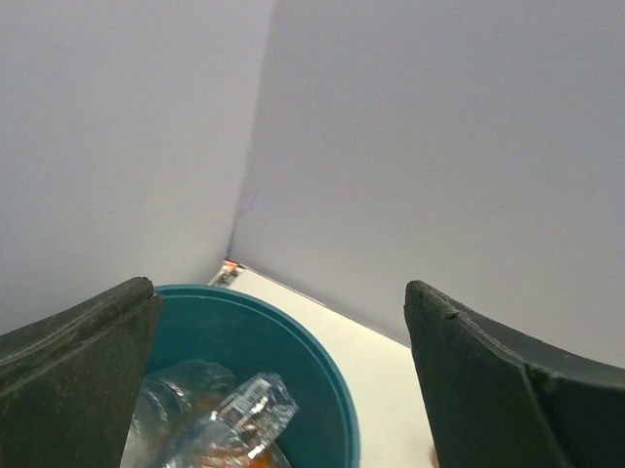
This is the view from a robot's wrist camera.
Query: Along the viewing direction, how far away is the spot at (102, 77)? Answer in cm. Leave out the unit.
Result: 33.8
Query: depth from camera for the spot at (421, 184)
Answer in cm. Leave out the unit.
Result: 62.7
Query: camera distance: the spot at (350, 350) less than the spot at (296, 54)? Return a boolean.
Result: False
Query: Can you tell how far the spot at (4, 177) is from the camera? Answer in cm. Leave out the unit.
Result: 29.0
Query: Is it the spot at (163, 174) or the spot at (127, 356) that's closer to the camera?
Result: spot at (127, 356)
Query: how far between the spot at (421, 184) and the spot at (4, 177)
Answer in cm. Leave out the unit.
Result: 50.9
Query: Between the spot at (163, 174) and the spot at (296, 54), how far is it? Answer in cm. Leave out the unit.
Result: 26.3
